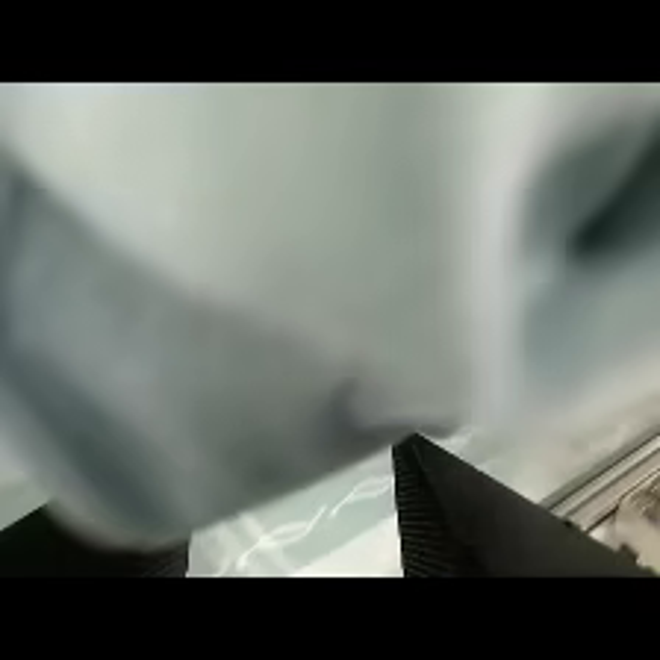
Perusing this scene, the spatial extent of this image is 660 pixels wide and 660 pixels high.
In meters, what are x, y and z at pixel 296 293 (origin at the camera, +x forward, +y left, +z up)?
(0.184, 0.003, 0.013)

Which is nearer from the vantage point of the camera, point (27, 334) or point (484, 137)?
point (27, 334)

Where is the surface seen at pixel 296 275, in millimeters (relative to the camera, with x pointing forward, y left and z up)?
(181, 3, 17)

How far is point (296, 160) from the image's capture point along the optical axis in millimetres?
164

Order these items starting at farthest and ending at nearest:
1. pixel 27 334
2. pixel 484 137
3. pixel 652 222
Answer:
pixel 652 222 > pixel 484 137 > pixel 27 334

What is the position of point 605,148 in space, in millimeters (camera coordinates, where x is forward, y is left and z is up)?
(236, -99, 64)

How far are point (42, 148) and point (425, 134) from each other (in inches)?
3.89

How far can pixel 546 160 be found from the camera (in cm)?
22.0

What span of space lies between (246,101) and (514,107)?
90 millimetres

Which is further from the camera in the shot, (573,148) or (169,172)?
(573,148)

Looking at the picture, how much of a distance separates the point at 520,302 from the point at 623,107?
0.234 feet

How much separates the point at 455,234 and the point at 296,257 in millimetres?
58

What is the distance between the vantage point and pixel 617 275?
282 millimetres

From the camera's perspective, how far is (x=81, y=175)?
0.136 metres

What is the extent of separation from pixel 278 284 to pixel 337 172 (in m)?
0.031

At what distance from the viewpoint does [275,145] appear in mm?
159

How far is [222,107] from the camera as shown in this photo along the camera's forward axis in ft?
0.482

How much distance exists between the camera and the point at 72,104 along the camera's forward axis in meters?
0.129

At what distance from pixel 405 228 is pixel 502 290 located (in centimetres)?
6.0

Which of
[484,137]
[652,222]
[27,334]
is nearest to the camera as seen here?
[27,334]

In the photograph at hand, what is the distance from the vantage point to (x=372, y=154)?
0.177 meters

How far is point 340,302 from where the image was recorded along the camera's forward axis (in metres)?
0.195
